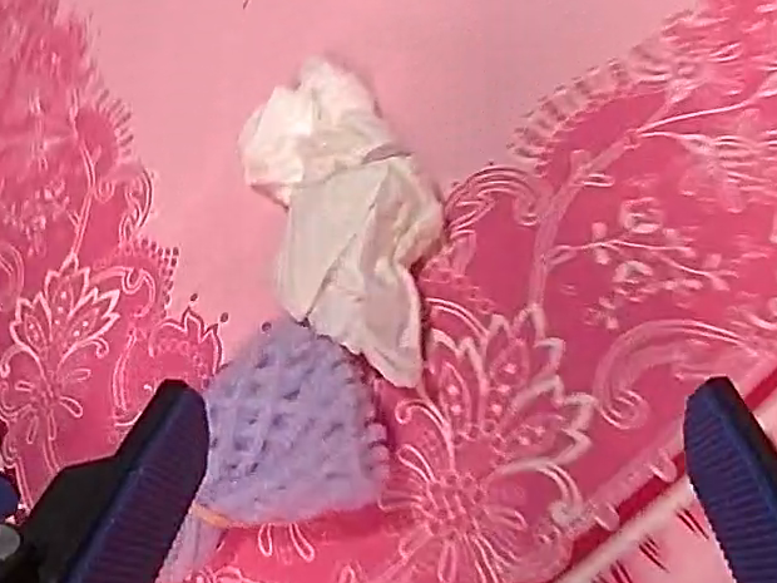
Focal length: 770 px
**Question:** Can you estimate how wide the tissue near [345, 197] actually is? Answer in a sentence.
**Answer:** I'd put it at 6 cm.

